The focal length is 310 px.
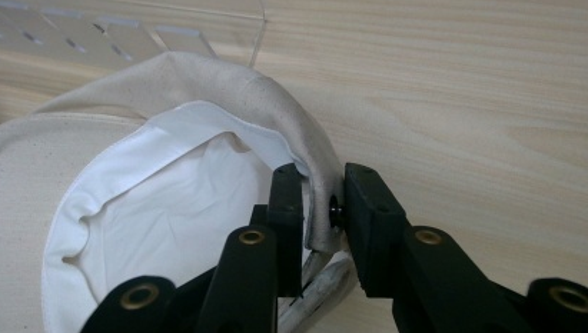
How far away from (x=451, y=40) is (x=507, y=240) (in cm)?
13.2

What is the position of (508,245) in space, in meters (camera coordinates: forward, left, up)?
(0.173, -0.121, -0.044)

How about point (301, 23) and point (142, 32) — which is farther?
point (301, 23)

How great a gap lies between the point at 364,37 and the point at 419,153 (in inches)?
3.60

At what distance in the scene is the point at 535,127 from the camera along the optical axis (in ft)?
0.61

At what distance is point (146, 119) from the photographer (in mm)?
222

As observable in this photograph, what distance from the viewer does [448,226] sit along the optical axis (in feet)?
0.59

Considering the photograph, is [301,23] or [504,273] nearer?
[504,273]

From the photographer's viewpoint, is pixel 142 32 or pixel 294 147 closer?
pixel 294 147

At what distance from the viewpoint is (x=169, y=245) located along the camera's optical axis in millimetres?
202

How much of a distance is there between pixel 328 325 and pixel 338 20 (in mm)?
204

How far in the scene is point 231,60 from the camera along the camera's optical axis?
23.3 cm

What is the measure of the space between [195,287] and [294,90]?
0.571 feet

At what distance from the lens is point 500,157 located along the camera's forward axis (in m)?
0.18

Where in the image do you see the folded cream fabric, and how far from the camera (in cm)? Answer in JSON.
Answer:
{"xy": [308, 153], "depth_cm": 10.8}

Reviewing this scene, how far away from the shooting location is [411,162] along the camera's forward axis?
19.3cm

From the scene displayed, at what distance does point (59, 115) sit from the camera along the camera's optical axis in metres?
0.23

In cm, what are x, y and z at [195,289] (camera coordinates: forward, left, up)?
(6.4, 2.0, -2.6)
